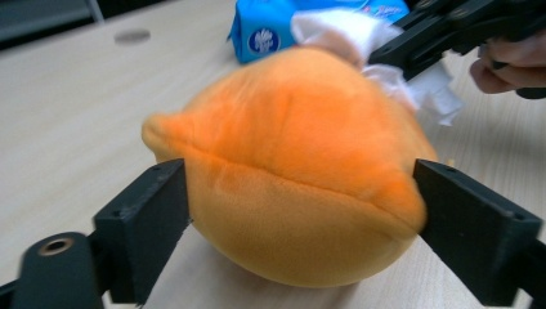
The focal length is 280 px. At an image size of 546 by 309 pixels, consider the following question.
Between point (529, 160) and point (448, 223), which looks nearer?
point (448, 223)

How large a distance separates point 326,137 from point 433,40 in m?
0.09

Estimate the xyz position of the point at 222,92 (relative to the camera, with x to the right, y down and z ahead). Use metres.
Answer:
(-0.019, -0.024, 0.107)

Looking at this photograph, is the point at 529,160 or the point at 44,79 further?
the point at 44,79

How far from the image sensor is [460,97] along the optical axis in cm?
29.0

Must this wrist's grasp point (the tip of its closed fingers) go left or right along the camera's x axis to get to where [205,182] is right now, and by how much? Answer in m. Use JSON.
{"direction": "left", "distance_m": 0.032}

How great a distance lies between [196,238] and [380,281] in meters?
0.11

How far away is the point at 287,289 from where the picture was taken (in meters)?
0.15

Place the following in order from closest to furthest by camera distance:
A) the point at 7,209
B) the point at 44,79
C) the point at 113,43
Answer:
the point at 7,209, the point at 44,79, the point at 113,43

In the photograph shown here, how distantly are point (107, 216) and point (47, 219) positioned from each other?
0.17 meters

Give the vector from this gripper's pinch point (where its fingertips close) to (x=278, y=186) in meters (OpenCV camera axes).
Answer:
(-0.008, 0.004, -0.015)

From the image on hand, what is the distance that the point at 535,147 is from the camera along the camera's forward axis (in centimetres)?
23.5

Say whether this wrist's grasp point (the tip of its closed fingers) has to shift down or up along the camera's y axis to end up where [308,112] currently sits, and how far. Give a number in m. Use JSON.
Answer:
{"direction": "up", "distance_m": 0.023}

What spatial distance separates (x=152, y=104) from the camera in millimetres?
278

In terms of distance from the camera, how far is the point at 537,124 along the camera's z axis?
258 millimetres

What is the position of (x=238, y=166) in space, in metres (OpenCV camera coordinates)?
(-0.013, 0.004, 0.105)

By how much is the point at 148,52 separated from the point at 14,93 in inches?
5.84

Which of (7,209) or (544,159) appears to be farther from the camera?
(544,159)

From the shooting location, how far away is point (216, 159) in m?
0.09

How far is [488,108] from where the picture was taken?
276 mm

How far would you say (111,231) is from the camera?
0.06 m

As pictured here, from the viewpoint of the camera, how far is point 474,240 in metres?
0.07

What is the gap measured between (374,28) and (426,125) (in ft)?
0.52

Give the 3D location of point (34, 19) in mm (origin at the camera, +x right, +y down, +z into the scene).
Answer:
(-1367, -772, 1590)

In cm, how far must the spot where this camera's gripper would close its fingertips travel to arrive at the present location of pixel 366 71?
6.7

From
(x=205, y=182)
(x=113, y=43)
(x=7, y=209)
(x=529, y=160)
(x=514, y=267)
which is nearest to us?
(x=514, y=267)

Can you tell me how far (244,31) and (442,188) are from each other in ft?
0.92
